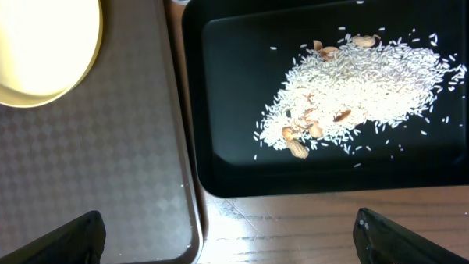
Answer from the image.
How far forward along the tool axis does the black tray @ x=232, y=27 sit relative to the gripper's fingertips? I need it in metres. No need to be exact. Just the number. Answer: 0.21
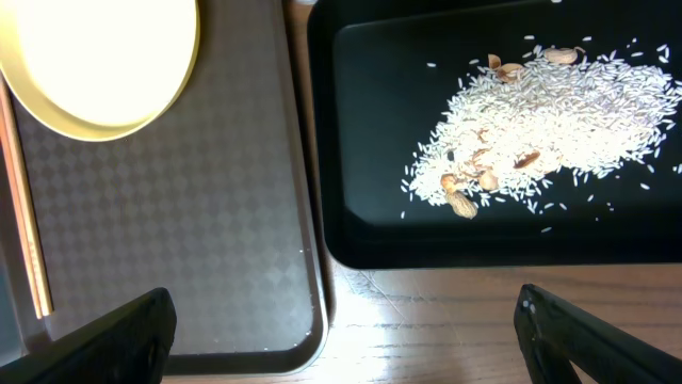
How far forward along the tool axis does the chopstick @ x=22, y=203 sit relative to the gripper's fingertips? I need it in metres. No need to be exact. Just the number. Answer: 0.21
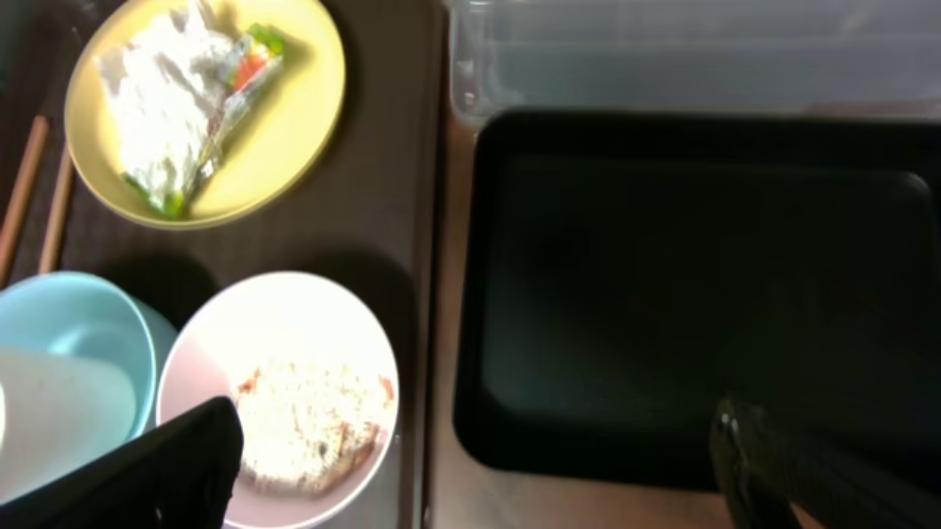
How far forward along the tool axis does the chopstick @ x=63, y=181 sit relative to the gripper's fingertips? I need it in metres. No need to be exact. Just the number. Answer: 0.23
